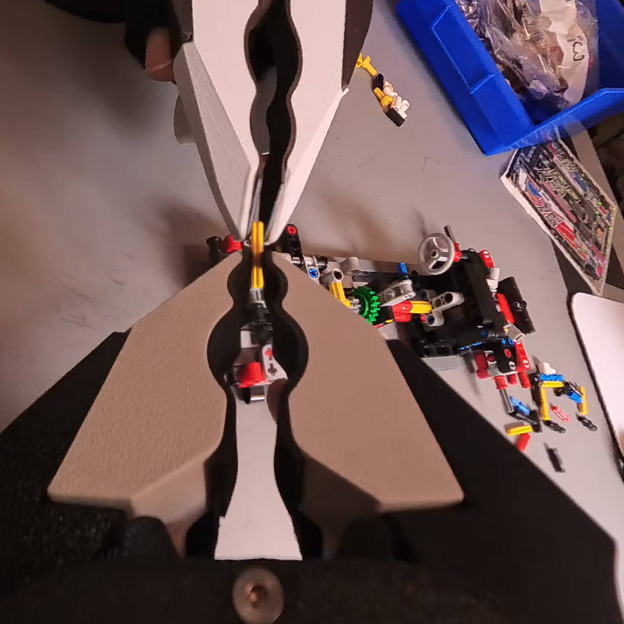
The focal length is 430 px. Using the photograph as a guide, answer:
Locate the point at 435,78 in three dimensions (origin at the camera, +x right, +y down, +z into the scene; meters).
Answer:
(0.122, -0.238, 0.446)

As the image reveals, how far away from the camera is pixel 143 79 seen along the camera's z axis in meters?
0.24

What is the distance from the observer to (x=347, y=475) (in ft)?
0.23

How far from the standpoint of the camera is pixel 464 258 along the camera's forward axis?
10.58 inches

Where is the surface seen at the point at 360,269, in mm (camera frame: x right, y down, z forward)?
(28, -27, 266)

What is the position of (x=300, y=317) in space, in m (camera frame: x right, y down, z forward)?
(-0.003, 0.001, 0.102)

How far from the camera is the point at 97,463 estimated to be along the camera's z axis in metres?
0.07

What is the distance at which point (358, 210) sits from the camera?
30.5 cm

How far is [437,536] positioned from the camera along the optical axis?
63 millimetres

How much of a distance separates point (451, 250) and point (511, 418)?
145 millimetres

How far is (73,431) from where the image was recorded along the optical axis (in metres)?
0.07

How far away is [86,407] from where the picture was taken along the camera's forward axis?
0.07 meters

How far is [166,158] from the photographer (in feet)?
0.75
